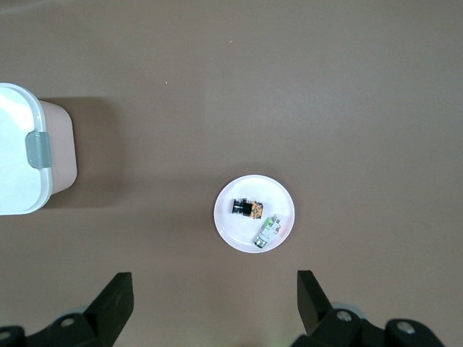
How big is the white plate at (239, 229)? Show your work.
Actual size ≈ 18.5 cm
Edge pixels: (214, 213), (294, 213)
Apparent size = 294 - 214 = 80 px
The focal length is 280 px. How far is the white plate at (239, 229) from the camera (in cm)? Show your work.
Depth = focal length × actual size / apparent size = 280 × 18.5 / 80 = 64.8 cm
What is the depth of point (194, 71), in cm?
61.5
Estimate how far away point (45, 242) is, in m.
0.687
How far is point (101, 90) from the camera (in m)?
0.629
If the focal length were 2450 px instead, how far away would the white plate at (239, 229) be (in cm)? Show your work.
Depth = focal length × actual size / apparent size = 2450 × 18.5 / 80 = 566.6 cm
